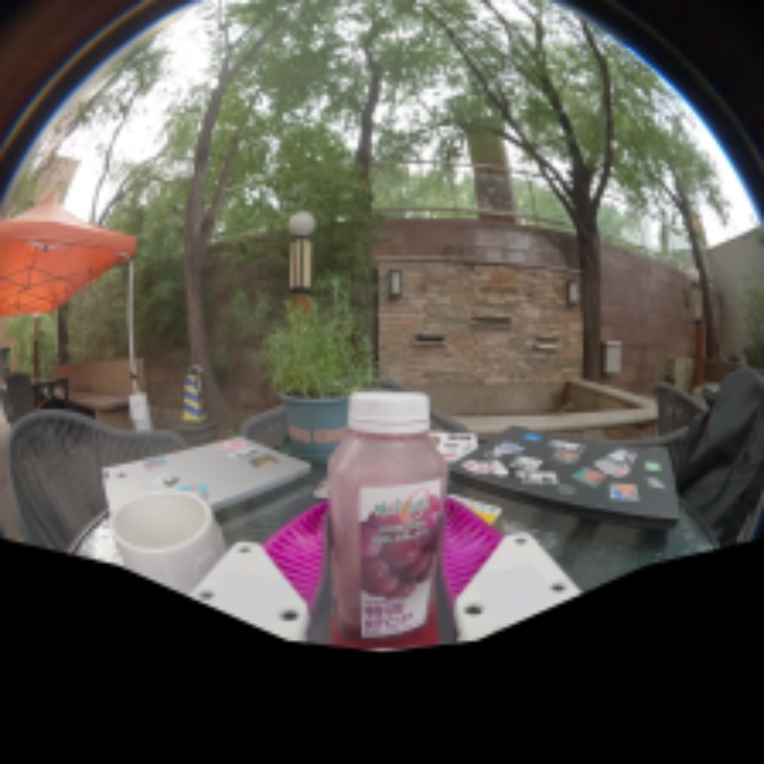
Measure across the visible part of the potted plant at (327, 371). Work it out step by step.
Physical span ~ 17.8 cm
Edges: (277, 388), (374, 356)
Span in pixels = sqrt((374 - 277)**2 + (388 - 356)**2) = 102 px
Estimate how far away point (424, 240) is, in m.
2.73
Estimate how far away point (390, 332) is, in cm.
278.6
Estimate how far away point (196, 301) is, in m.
2.63
